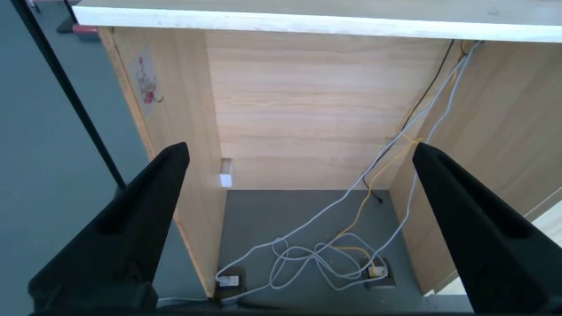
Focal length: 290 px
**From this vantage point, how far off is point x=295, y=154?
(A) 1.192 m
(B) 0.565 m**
A

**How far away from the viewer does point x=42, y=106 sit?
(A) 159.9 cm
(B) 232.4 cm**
A

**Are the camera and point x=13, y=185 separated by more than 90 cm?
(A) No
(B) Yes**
B

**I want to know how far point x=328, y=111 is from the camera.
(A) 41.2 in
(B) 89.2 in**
A

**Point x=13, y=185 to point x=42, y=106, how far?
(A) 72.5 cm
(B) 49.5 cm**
B

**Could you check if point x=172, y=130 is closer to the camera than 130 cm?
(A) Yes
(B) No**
A

